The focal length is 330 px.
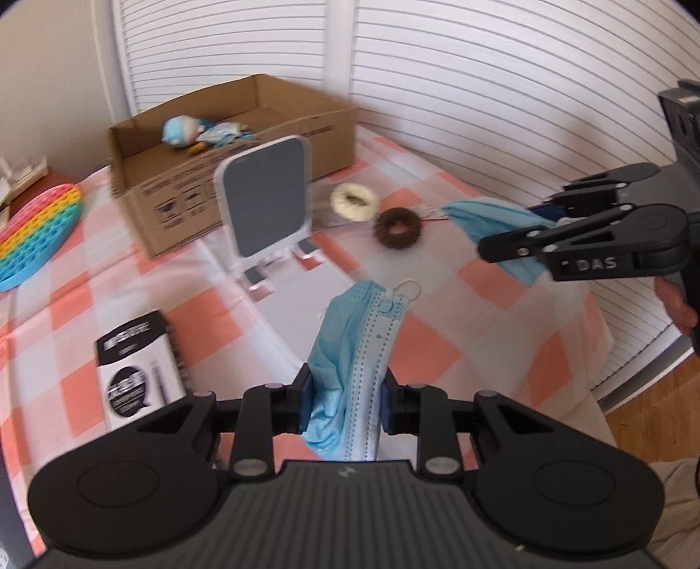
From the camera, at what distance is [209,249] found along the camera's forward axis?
0.277 metres

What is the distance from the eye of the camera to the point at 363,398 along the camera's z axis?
122mm

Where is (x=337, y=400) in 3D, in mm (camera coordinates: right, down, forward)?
(-4, 42, 126)

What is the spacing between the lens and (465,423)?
9.0 centimetres

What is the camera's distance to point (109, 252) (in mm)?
272

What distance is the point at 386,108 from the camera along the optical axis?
451 mm

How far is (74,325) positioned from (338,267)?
0.249m

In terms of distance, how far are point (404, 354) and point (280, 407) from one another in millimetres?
135

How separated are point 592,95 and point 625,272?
35.7 cm

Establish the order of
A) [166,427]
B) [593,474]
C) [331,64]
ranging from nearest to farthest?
[593,474] < [166,427] < [331,64]

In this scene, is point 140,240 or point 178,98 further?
point 178,98

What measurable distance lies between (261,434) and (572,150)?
1.649 ft

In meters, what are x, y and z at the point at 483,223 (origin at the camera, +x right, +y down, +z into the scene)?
(0.095, -0.049, 0.207)

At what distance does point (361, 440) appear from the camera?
0.121 m

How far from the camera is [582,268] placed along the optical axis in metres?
0.131

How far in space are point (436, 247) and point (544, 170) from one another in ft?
0.923

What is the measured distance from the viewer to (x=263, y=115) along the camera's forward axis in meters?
0.438

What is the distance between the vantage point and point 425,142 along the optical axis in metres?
0.466

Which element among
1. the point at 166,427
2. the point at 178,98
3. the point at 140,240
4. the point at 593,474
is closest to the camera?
the point at 593,474

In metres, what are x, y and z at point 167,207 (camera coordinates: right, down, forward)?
(-0.150, -0.074, 0.239)

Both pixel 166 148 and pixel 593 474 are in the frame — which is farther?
pixel 166 148

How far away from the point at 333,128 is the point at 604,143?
1.240ft
